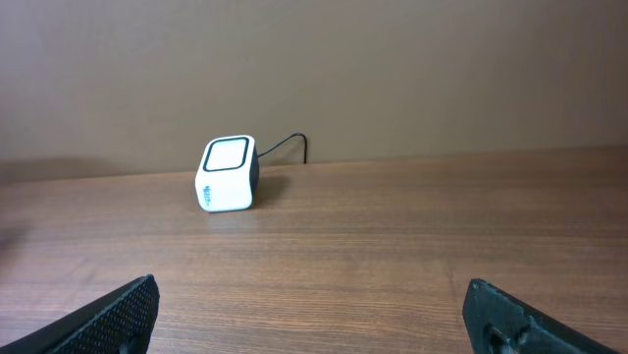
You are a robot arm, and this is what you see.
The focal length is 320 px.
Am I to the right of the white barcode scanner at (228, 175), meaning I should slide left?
Yes
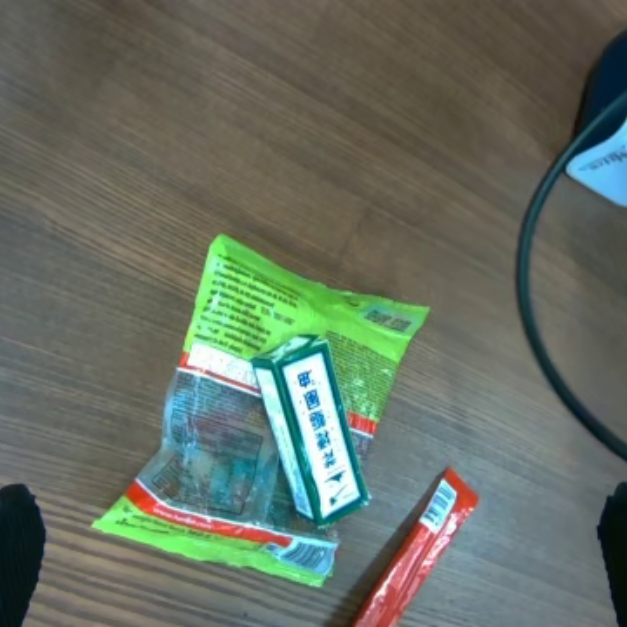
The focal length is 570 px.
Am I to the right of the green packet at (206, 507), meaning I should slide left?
Yes
